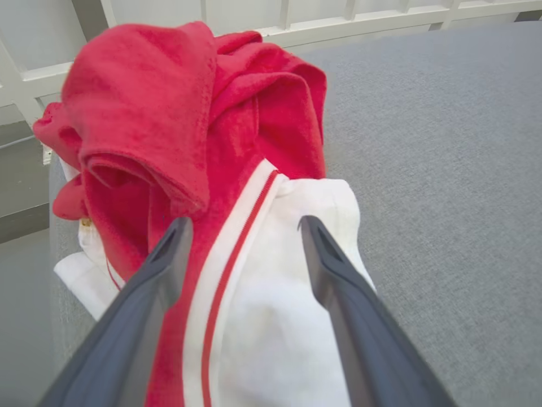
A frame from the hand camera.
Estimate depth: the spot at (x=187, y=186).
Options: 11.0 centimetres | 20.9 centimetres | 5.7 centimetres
11.0 centimetres
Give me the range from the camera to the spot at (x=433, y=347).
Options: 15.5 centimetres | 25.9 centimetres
15.5 centimetres
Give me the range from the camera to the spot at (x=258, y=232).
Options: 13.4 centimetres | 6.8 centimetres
13.4 centimetres
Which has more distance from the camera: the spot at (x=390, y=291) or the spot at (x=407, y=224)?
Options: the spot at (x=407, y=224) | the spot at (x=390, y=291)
the spot at (x=407, y=224)
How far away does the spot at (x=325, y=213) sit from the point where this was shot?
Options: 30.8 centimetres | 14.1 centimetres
14.1 centimetres
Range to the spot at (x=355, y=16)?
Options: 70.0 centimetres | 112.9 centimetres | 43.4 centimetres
70.0 centimetres
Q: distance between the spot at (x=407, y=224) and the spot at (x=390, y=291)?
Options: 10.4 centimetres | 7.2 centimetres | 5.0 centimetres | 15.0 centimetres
5.0 centimetres
